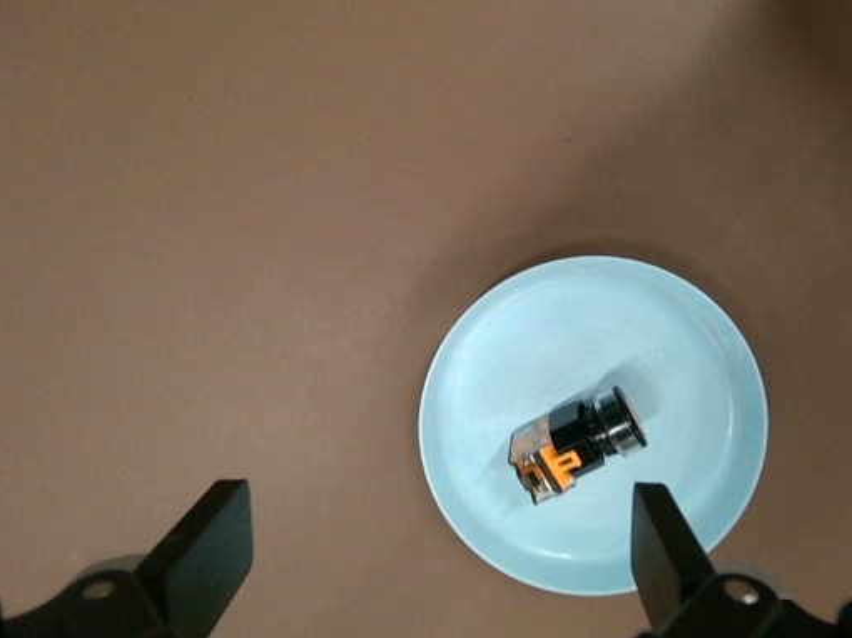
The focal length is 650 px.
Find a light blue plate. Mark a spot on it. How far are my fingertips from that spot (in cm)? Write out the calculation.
Where the fingertips would meet: at (442, 517), depth ≈ 16.4 cm
Light blue plate: at (580, 324), depth ≈ 35.0 cm
Ahead = object depth - fingertip depth = 35.0 - 16.4 = 18.6 cm
Right of the fingertips ≈ 6.3 cm
Down from the fingertips ≈ -3.4 cm
Total distance = √(ahead² + right² + down²) = √(18.6² + 6.3² + (-3.4)²) = 19.9 cm
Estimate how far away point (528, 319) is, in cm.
34.9
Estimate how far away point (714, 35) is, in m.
0.342
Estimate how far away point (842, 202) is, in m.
0.349
